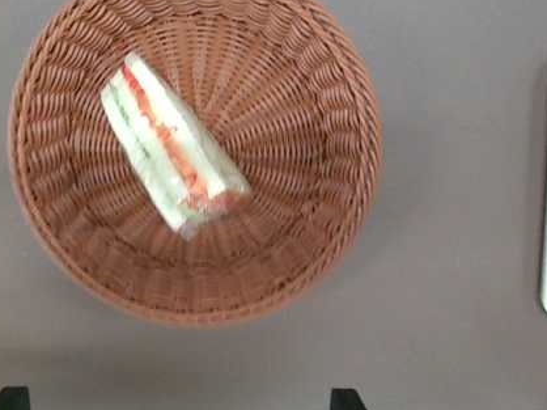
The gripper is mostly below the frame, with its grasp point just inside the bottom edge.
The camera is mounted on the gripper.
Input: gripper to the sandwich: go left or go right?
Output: I'm going with left.
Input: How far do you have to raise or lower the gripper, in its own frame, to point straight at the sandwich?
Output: Around 0.081m up, I think.
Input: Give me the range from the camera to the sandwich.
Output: 0.350m.
